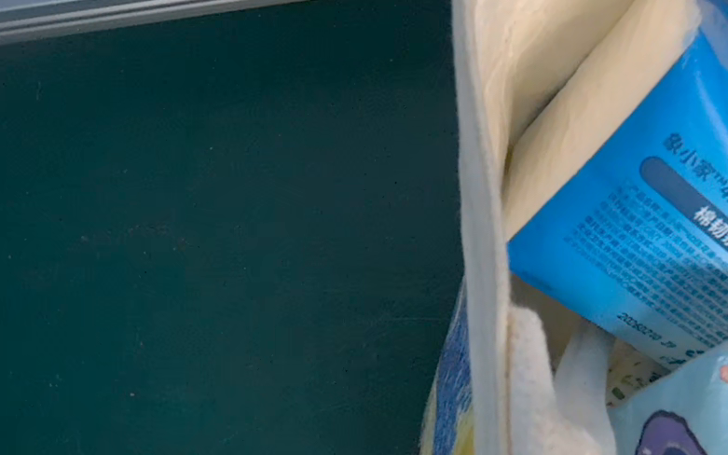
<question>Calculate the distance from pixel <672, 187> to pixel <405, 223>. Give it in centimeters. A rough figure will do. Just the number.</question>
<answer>25</answer>
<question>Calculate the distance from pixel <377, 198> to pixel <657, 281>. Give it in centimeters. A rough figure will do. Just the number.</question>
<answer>25</answer>
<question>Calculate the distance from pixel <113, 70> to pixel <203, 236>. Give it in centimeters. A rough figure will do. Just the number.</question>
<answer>12</answer>
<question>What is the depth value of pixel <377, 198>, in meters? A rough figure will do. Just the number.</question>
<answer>0.39</answer>
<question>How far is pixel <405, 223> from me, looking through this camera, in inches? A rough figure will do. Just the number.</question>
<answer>15</answer>
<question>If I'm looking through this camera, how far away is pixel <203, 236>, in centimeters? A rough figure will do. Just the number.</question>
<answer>42</answer>
